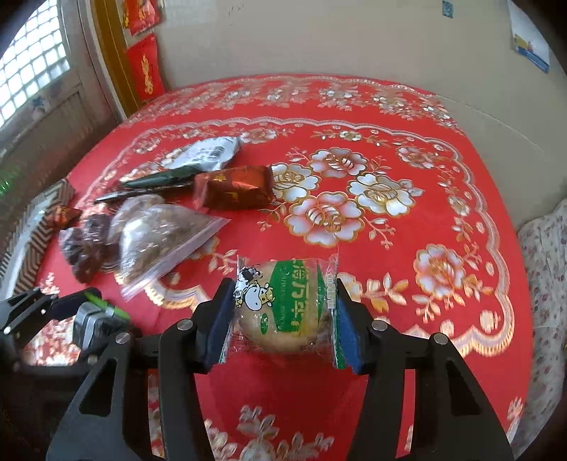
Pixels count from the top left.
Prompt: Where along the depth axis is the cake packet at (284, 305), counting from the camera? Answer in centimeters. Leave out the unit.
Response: 9.8

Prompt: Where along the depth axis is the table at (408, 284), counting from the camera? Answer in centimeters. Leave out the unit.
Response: 12.9

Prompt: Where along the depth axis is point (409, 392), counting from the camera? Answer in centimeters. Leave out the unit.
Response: 8.7

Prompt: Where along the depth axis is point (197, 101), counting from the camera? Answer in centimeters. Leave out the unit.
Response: 40.4

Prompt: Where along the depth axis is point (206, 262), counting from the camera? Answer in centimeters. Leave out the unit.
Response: 15.9

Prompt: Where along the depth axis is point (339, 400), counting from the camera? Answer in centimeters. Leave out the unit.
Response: 9.4

